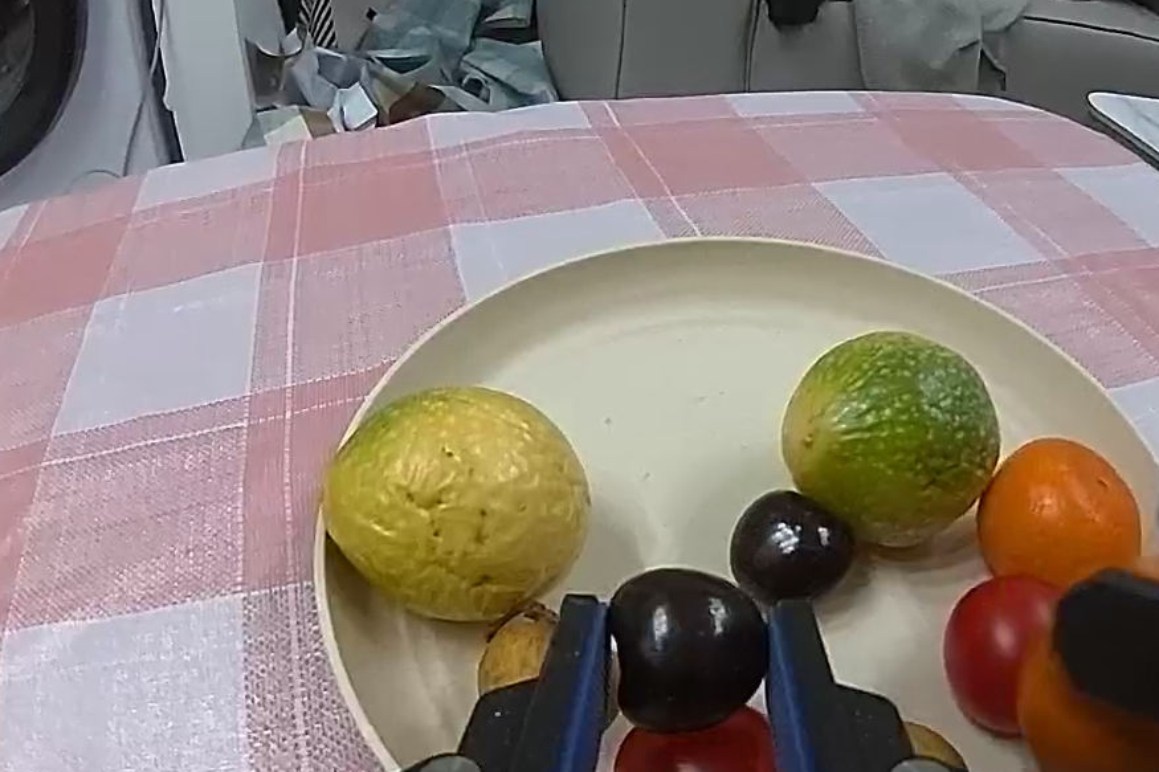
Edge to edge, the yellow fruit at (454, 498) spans 5 cm.
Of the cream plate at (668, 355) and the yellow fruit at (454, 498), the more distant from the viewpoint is the cream plate.
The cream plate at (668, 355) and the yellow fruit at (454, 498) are 10 cm apart.
